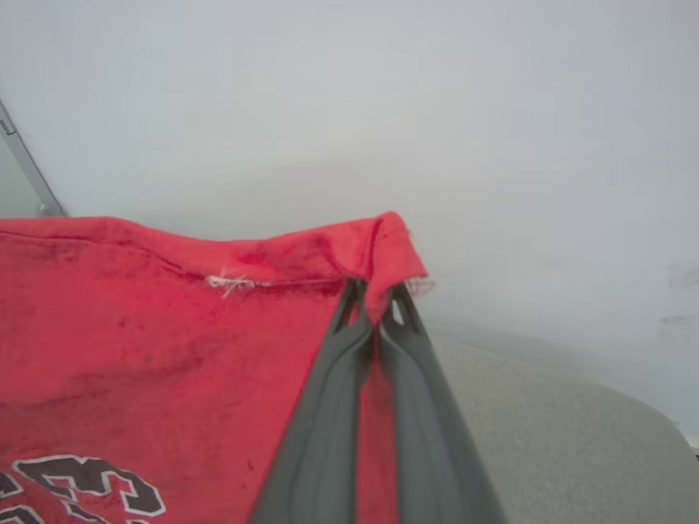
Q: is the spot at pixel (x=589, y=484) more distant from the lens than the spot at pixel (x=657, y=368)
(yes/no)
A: no
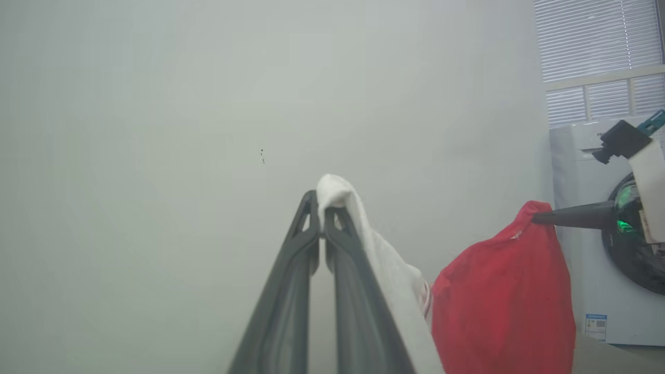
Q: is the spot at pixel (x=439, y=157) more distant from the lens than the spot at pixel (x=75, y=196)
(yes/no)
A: yes
